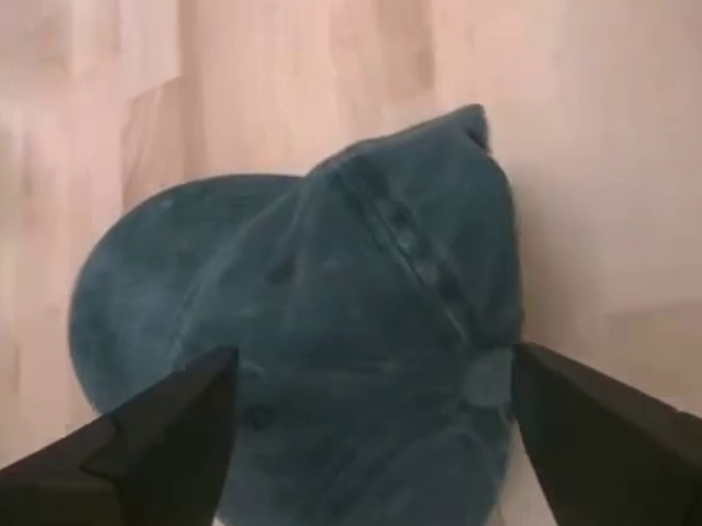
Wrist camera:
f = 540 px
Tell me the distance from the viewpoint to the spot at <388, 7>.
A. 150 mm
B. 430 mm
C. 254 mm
C. 254 mm
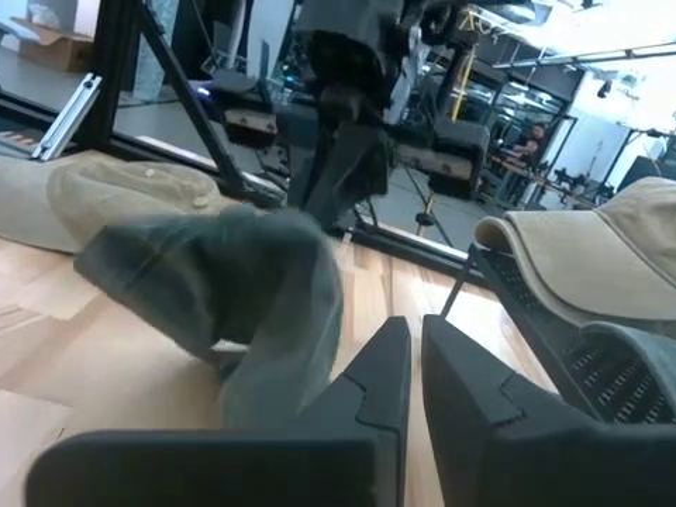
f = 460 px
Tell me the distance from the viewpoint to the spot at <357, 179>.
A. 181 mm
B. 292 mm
B. 292 mm
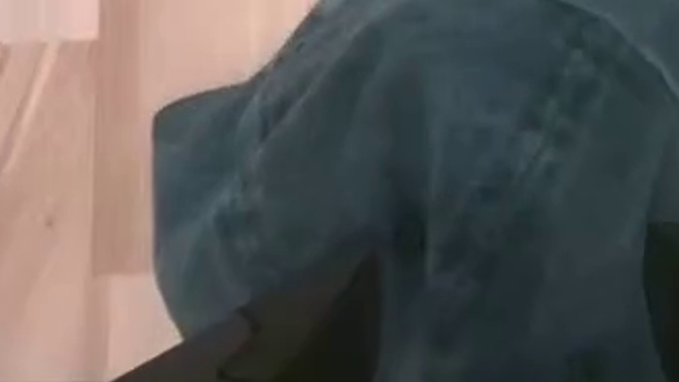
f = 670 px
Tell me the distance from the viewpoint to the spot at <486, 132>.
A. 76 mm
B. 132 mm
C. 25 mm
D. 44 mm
B. 132 mm
